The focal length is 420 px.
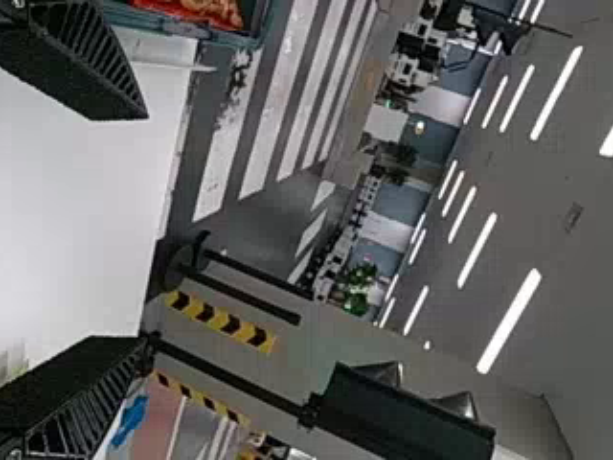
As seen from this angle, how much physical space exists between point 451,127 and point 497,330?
11.362m

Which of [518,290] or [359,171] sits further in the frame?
[359,171]

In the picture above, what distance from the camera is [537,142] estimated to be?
557.9 cm

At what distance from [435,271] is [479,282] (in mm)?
3197

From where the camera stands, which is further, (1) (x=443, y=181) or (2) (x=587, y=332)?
(1) (x=443, y=181)

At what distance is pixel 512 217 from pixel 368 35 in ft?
10.439

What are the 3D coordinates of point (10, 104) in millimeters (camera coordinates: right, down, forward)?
(-275, -117, 375)

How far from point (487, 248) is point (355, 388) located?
474.4 cm

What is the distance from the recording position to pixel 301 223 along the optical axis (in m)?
6.732

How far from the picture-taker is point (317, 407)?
1.805 meters

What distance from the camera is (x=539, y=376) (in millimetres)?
3245

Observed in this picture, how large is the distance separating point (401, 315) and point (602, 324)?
7.978 m

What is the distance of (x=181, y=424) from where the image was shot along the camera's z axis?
14.255 ft

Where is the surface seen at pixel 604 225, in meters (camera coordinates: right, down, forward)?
(2.271, -0.037, 3.207)

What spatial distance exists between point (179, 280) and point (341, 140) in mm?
4651

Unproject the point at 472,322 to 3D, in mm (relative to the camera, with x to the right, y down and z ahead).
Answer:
(2079, 1170, 5273)

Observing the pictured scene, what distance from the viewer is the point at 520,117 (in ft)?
23.110

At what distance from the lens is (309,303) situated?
3.253 m

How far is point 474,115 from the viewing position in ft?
41.378

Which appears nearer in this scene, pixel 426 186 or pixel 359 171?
pixel 359 171

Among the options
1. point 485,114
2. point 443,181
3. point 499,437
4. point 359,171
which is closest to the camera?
point 499,437

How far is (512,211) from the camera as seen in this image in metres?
5.498

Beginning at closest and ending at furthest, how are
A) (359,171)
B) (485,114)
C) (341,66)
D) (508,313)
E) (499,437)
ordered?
(499,437) < (508,313) < (341,66) < (359,171) < (485,114)
